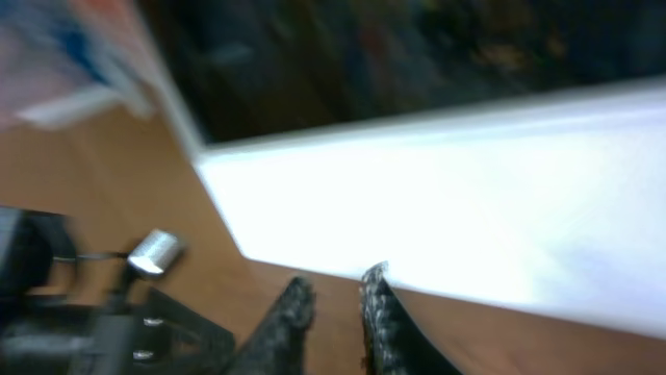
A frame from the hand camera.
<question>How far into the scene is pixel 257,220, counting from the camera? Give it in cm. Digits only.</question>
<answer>96.0</answer>
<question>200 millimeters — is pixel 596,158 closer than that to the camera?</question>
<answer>no</answer>
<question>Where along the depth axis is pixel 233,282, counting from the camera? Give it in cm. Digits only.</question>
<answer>101.3</answer>
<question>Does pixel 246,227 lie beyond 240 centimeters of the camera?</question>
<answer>no</answer>
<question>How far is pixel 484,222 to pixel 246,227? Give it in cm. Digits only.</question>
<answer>67.9</answer>
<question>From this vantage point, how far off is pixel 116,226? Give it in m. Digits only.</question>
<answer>0.828</answer>
